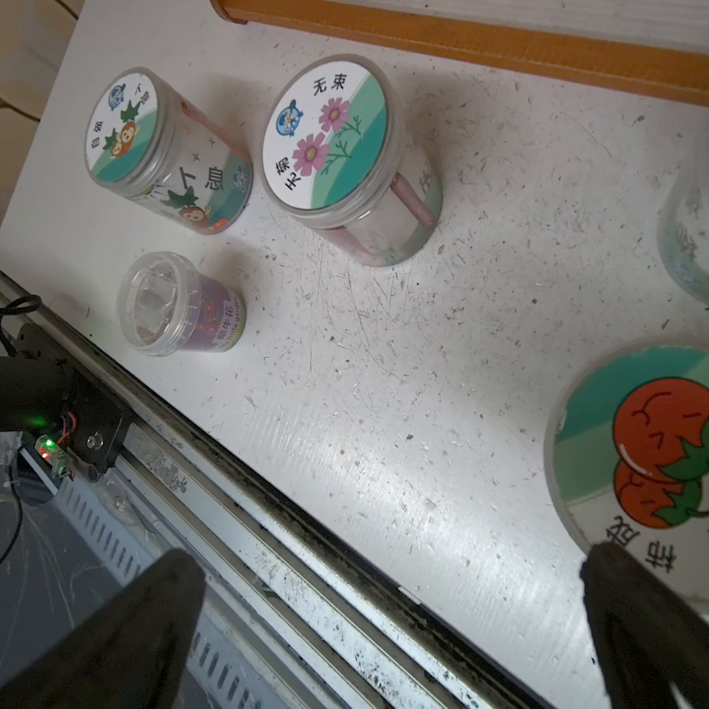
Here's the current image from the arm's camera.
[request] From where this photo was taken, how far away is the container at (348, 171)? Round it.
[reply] 20 cm
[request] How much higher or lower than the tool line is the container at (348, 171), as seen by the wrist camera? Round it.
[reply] 7 cm up
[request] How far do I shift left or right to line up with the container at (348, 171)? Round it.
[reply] 2 cm to the left
